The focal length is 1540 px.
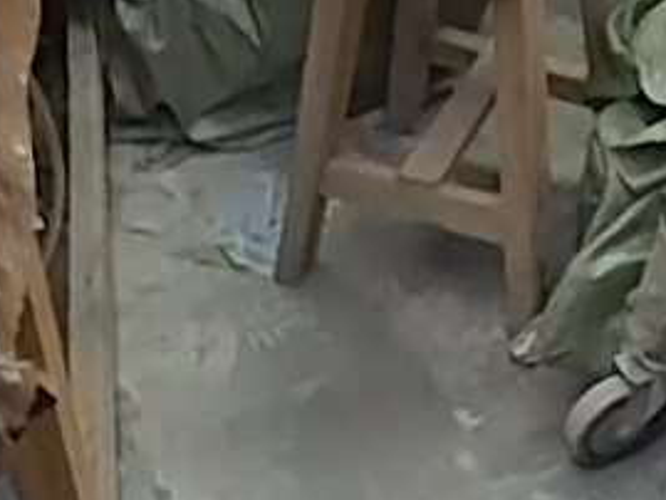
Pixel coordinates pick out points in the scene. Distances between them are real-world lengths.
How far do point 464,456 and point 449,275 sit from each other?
20.8 cm

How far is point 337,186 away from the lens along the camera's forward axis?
1.453 meters

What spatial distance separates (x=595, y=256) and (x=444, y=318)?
23.3 centimetres

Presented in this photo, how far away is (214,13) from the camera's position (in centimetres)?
155.6

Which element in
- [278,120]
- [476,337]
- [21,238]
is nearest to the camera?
[21,238]

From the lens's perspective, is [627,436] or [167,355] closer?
[627,436]

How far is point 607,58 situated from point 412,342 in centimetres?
32.7

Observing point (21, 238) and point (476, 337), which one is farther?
point (476, 337)

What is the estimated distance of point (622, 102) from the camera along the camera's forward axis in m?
1.337

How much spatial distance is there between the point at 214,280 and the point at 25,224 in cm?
77.3

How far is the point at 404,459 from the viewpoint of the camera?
4.461ft

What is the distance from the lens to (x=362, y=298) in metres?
1.493

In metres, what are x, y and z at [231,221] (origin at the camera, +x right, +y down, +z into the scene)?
(-0.100, -0.028, 1.554)

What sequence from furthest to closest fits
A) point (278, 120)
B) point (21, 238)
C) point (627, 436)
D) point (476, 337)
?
point (278, 120) > point (476, 337) > point (627, 436) > point (21, 238)

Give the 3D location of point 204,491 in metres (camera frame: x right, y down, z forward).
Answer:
(-0.110, 0.208, 1.342)

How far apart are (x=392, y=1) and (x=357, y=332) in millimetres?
313

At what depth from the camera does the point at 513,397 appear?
55.18 inches

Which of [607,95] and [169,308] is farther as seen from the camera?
[169,308]

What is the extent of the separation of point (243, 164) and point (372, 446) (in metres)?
0.368

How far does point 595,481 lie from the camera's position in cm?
134.6

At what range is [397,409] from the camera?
4.635ft

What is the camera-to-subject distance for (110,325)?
137.2 centimetres

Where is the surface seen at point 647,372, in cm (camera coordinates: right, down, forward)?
(26.5, 10.3, 128.1)
